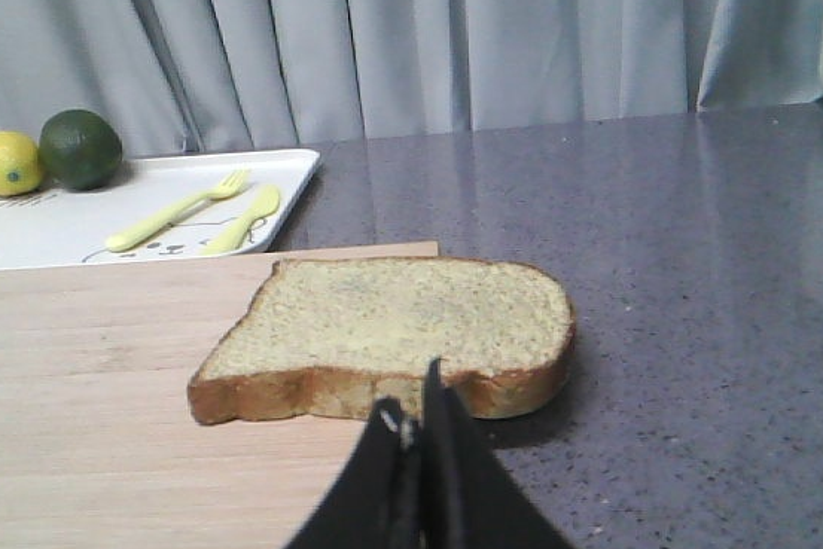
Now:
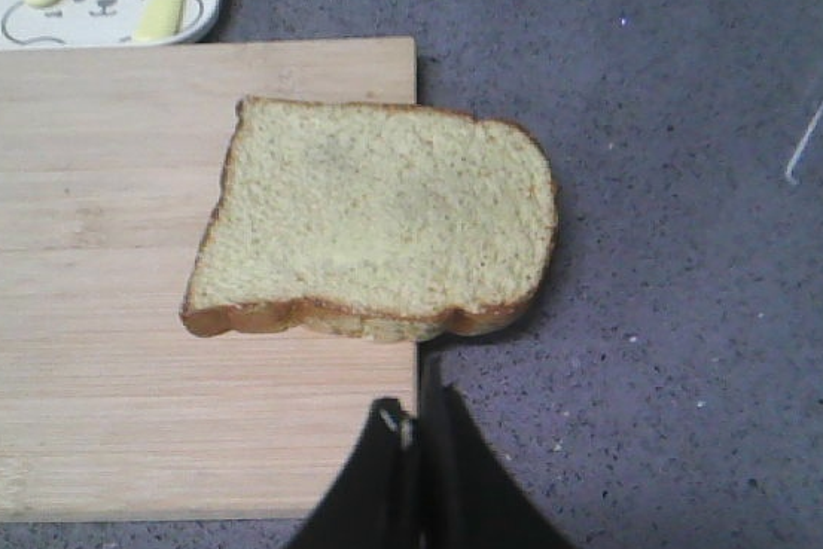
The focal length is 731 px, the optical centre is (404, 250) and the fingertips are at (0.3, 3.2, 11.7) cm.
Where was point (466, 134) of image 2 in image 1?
[481, 271]
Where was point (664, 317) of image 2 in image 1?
[705, 422]
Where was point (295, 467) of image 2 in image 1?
[285, 523]
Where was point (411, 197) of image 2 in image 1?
[428, 305]
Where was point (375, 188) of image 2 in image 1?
[394, 301]
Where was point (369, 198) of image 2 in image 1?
[388, 307]
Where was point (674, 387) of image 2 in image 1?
[729, 477]
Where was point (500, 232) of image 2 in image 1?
[516, 325]
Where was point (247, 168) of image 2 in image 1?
[275, 297]
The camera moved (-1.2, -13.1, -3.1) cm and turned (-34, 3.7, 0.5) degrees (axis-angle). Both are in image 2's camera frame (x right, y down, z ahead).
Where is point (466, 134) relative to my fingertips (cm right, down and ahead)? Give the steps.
Match in image 1: (481, 271)
Lens distortion: small
With the camera's turn undone = (481, 271) rotated by (34, -3.7, -0.5) degrees = (440, -213)
Disparity in y = -213 - 134 = -347 px
Pixels from centre = -213 - 250 = -463 px
Depth = (focal length · move down - pixels from centre · move ahead) / disparity = (731 · (-13.1) - (-463) · (-3.1)) / (-347) = (-9576.1 - 1435.3) / (-347) = -11011.4 / (-347) = 31.7 cm
Right of the camera = (x - centre x) · depth / focal length = (466 - 404) · 31.7 / 731 = 2.7 cm
Down from the camera = (y - centre y) · depth / focal length = (134 - 250) · 31.7 / 731 = -5.0 cm
From the fingertips = (right, down, depth) - fingertips = (2.7, -5.0, 31.7) - (0.3, 3.2, 11.7) = (2.4, -8.2, 20.0) cm
If I closed now, would that point be between the fingertips? no
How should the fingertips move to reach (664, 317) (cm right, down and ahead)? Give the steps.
Match in image 1: (705, 422)
Lens distortion: small
With the camera's turn undone = (705, 422) rotated by (34, -3.7, -0.5) degrees = (661, -29)
Disparity in y = -29 - 317 = -346 px
Pixels from centre = -29 - 250 = -279 px
Depth = (focal length · move down - pixels from centre · move ahead) / disparity = (731 · (-13.1) - (-279) · (-3.1)) / (-346) = (-9576.1 - 864.9) / (-346) = -10441 / (-346) = 30.2 cm
Right of the camera = (x - centre x) · depth / focal length = (664 - 404) · 30.2 / 731 = 10.7 cm
Down from the camera = (y - centre y) · depth / focal length = (317 - 250) · 30.2 / 731 = 2.8 cm
From the fingertips = (right, down, depth) - fingertips = (10.7, 2.8, 30.2) - (0.3, 3.2, 11.7) = (10.4, -0.4, 18.5) cm
If I closed now, would that point be between the fingertips? no
